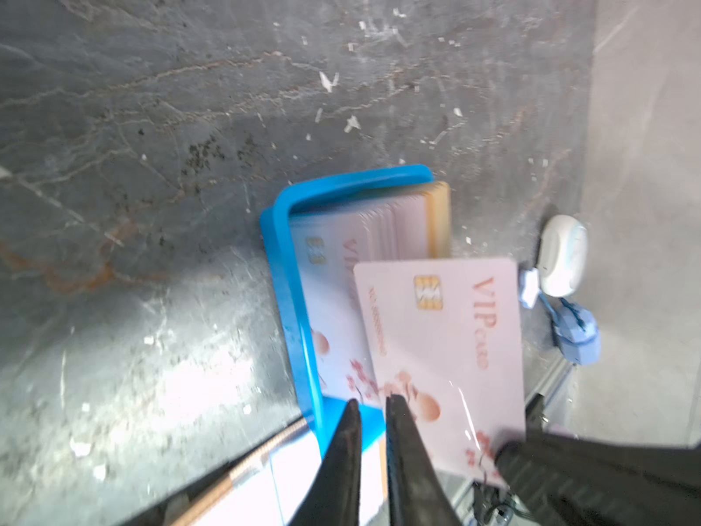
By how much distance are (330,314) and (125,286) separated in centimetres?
7.8

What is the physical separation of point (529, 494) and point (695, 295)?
23.47 inches

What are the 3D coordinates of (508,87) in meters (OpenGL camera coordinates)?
(0.155, 0.160, -0.269)

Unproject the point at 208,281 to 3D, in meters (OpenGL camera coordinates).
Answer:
(-0.061, -0.007, -0.135)

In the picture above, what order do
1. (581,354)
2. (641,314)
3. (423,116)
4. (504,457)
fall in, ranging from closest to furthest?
(504,457), (423,116), (581,354), (641,314)

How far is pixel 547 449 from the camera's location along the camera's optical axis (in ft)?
0.289

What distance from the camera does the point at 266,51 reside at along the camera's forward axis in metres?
0.133

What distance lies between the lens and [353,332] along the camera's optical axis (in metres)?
0.132

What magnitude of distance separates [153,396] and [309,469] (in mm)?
97

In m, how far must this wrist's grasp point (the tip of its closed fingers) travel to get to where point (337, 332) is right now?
0.046

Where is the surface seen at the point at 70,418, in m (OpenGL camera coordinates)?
(-0.099, -0.052, -0.116)

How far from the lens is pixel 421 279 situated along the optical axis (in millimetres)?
93

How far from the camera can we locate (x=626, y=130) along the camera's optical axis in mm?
442

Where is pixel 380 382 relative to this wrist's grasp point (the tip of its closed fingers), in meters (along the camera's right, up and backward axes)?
(0.004, 0.004, -0.019)

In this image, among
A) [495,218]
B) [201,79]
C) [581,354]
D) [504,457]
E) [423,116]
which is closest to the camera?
[504,457]

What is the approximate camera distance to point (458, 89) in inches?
8.70

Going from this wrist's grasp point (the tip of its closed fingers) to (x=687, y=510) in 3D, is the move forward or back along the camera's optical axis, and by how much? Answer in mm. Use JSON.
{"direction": "back", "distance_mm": 28}

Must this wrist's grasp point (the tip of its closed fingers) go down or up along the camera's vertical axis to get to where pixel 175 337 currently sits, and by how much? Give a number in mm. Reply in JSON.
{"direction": "up", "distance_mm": 18}

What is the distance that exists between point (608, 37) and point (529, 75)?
30.6 centimetres

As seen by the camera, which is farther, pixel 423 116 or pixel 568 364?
pixel 568 364

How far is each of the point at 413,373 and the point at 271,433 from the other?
0.332 feet

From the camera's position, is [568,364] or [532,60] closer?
[532,60]

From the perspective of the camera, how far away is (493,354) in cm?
8.9

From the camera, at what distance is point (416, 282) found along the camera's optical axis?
0.094 metres

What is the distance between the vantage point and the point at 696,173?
0.393 meters

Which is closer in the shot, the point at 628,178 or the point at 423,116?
the point at 423,116

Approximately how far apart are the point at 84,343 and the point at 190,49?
11.0cm
